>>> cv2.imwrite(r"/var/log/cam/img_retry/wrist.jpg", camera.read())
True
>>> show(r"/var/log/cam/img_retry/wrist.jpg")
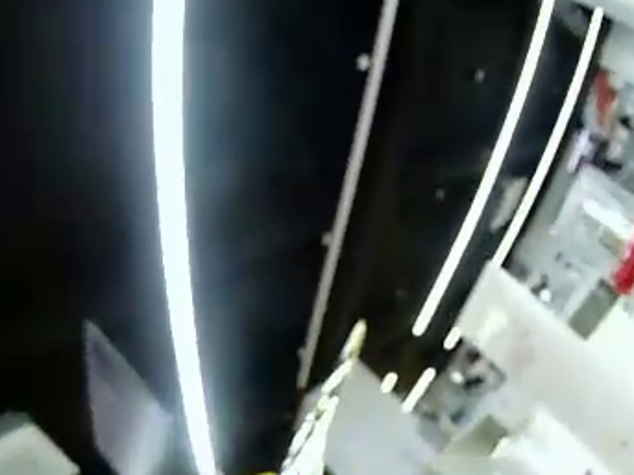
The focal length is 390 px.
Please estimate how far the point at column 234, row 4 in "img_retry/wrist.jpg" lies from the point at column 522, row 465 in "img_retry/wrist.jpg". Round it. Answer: about 2.4 m
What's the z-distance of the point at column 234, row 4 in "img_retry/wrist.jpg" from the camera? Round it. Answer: about 1.9 m
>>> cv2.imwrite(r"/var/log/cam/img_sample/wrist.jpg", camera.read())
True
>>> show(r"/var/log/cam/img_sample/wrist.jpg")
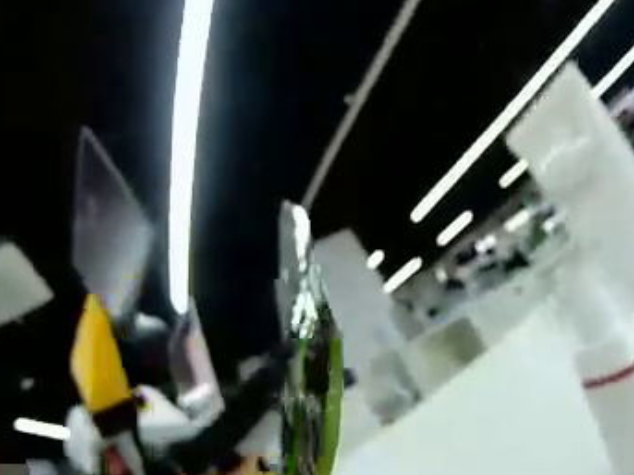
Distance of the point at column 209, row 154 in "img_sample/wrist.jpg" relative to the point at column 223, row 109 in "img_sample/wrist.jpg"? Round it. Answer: about 0.4 m
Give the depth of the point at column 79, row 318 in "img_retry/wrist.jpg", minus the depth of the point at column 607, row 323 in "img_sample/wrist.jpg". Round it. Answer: 2.2 m
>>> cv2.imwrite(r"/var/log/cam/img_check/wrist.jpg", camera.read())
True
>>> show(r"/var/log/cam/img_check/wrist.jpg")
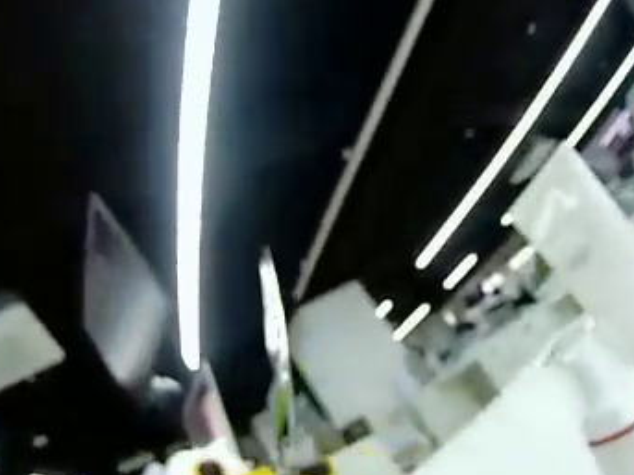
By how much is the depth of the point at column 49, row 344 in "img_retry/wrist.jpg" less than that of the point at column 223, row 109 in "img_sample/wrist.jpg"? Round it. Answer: 0.6 m
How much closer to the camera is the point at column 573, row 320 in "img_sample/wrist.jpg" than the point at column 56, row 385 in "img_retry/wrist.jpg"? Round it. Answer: 2.2 m
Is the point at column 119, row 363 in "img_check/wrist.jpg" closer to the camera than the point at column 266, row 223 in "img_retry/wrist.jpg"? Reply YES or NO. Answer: YES
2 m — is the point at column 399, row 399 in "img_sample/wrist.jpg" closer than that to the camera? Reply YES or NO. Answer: NO
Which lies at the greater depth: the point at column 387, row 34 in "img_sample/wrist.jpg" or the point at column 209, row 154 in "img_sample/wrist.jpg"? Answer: the point at column 209, row 154 in "img_sample/wrist.jpg"
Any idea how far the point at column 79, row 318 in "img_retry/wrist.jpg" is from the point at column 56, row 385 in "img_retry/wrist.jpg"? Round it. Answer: about 0.6 m
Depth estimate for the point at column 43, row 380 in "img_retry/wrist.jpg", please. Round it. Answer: about 2.2 m
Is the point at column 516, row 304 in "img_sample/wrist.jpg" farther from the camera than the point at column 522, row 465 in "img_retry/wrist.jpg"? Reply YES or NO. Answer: YES
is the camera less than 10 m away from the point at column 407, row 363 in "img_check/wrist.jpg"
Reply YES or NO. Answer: YES
